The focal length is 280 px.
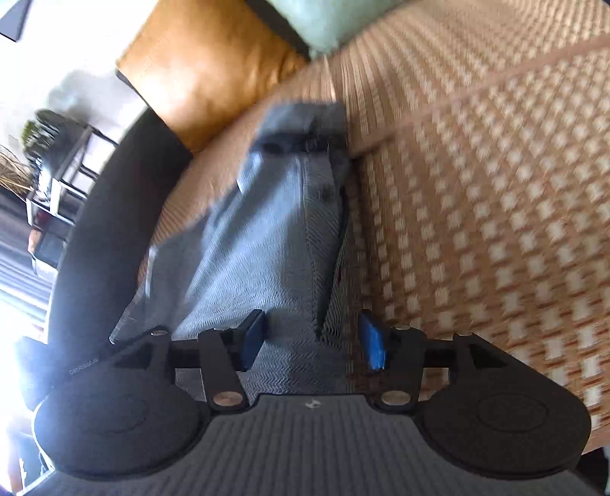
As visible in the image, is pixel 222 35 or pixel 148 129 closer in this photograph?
pixel 222 35

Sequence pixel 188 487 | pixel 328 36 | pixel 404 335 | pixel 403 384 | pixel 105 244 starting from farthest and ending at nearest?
pixel 105 244, pixel 328 36, pixel 404 335, pixel 403 384, pixel 188 487

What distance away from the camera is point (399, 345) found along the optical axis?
0.09 m

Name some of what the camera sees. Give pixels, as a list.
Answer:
- metal side table [57,172]
- mat [477,229]

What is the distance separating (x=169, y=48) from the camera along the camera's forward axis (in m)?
0.42

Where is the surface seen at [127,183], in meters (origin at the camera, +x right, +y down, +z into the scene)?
(-0.507, -0.205, 0.645)

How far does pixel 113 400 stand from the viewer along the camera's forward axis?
4.9 centimetres

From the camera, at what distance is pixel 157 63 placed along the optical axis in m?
0.46

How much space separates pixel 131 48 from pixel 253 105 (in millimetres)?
361

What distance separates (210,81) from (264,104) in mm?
139

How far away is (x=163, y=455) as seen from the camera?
0.127 ft

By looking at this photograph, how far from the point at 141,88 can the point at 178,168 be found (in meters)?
0.27

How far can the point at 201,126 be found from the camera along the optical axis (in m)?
0.60

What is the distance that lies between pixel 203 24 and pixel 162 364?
584mm

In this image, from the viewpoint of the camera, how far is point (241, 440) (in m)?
0.05

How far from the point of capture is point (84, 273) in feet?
1.66

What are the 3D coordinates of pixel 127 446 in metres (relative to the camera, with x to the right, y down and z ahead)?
(-0.037, 0.038, 0.039)

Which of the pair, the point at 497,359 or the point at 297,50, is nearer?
the point at 497,359
